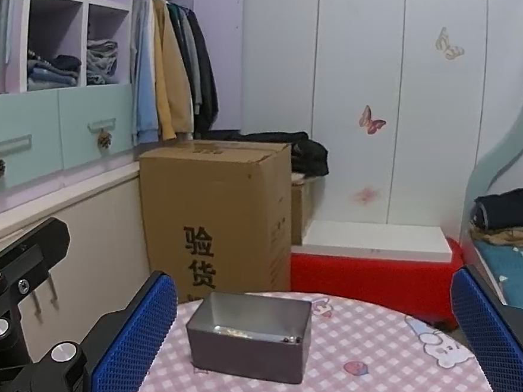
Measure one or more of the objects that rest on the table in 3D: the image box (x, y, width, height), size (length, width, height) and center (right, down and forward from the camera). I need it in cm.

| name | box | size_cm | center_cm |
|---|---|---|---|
| gray metal box | [186, 292, 125, 92] | [15.8, 10.2, 6.7] | [-1.8, 18.4, 46.2] |

